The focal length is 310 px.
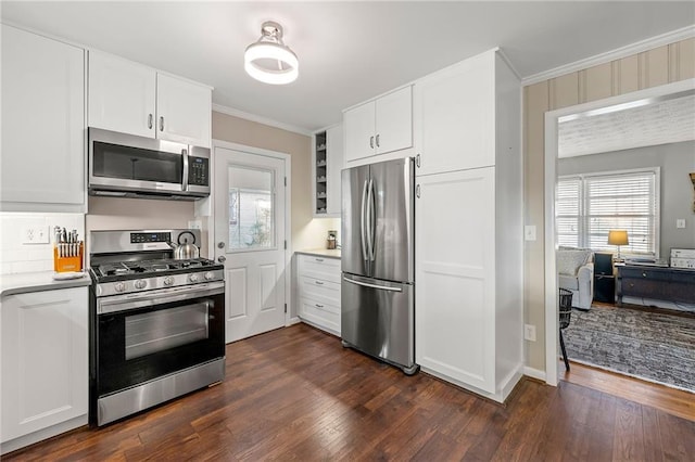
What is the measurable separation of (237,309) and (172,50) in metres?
2.39

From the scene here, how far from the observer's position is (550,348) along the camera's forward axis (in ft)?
7.93

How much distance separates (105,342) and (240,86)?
216cm

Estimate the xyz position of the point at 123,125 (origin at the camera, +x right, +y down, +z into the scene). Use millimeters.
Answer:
(-1608, -759, 2199)

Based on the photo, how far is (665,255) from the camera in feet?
15.5

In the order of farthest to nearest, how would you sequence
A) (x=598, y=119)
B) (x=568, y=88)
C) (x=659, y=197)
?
1. (x=659, y=197)
2. (x=598, y=119)
3. (x=568, y=88)

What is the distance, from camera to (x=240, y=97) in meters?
2.89

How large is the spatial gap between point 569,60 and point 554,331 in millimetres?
2044

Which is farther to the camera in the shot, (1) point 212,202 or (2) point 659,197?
(2) point 659,197

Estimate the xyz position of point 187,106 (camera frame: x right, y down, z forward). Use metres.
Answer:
(-1.31, -1.01, 2.50)

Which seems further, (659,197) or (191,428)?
(659,197)

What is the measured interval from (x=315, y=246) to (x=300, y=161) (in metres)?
1.14

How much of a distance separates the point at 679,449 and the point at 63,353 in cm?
356

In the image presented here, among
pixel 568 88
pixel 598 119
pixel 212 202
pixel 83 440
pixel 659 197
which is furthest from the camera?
pixel 659 197

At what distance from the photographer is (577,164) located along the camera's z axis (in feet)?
18.3

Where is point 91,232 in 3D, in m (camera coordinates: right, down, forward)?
(-1.95, 0.01, 2.34)

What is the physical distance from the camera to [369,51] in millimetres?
2121

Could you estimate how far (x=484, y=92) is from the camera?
213 cm

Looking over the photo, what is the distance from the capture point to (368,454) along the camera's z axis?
1.68 m

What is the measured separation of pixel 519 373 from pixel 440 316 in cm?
84

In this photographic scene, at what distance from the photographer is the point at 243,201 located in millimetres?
3371

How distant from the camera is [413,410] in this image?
6.82ft

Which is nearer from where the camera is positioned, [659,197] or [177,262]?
[177,262]
